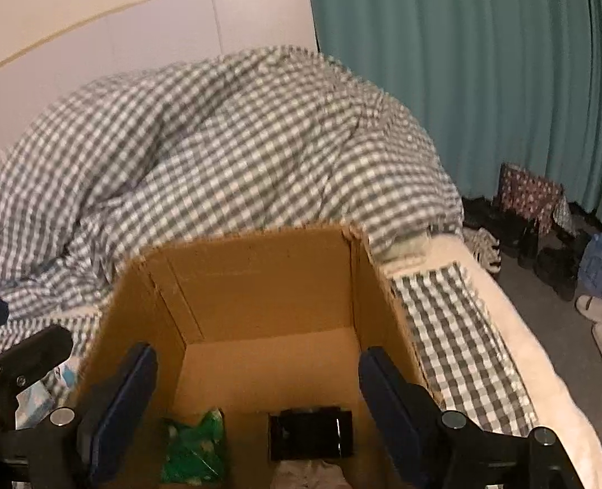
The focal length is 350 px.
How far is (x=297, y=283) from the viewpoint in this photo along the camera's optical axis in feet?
1.155

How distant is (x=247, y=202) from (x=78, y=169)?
24.1 centimetres

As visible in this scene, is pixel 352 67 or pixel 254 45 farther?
pixel 352 67

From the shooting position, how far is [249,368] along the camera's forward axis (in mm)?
362

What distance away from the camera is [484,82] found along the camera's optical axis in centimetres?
127.4

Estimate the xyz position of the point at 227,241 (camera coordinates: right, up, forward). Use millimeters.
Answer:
(-69, 3, 319)

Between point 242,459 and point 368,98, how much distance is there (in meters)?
0.524

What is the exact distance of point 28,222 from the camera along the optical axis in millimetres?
402

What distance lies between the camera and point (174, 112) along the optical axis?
1.409 feet

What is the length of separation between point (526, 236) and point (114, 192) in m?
1.548

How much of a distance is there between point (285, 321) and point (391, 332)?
176mm

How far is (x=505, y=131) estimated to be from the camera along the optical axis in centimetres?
142.4

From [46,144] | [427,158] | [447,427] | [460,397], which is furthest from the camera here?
[427,158]

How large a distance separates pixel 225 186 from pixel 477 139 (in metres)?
1.463

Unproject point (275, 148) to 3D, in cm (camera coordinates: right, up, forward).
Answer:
(-3.0, 12.0, 42.2)

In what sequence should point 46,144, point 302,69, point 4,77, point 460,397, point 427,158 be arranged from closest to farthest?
point 460,397
point 46,144
point 302,69
point 427,158
point 4,77

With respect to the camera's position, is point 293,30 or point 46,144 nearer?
point 46,144

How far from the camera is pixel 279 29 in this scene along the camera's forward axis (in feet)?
3.411

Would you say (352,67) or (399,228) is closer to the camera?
(399,228)

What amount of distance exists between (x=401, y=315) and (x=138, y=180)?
1.258ft

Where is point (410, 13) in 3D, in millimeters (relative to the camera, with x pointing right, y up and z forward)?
(450, 890, 1079)

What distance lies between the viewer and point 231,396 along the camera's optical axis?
0.333 m

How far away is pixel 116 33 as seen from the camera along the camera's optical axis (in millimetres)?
947
